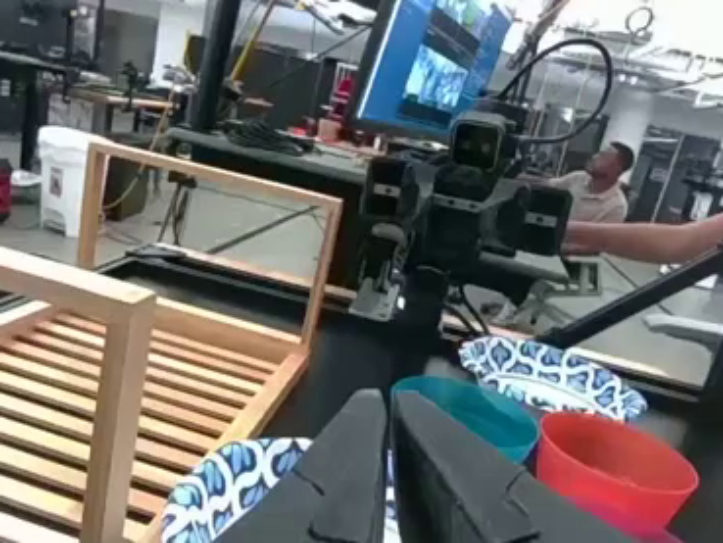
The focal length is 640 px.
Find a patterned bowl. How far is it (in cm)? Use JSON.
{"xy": [541, 375], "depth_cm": 70.4}
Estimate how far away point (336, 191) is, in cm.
113.5
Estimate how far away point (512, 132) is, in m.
0.61
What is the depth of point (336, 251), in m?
1.19
